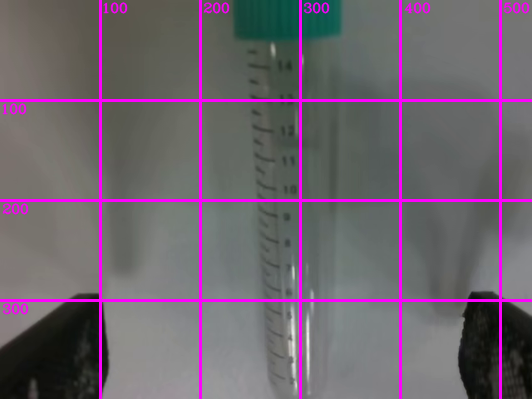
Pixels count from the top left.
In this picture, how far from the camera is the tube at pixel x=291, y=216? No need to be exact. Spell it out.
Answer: Fourteen centimetres.
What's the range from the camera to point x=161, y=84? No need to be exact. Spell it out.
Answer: Thirteen centimetres.
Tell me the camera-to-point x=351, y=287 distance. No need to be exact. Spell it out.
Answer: Fifteen centimetres.
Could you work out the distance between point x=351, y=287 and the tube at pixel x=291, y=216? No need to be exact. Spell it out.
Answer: Three centimetres.
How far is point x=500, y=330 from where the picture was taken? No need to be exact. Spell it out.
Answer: Eleven centimetres.
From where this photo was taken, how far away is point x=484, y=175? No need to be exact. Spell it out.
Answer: Thirteen centimetres.
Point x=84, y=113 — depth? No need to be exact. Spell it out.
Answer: Thirteen centimetres.
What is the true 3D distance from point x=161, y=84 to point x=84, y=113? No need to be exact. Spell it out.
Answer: Two centimetres.
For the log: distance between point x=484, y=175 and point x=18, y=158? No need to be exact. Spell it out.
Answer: Twelve centimetres.
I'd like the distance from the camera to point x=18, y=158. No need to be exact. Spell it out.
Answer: Fourteen centimetres.
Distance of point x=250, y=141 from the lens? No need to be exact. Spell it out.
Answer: Thirteen centimetres.
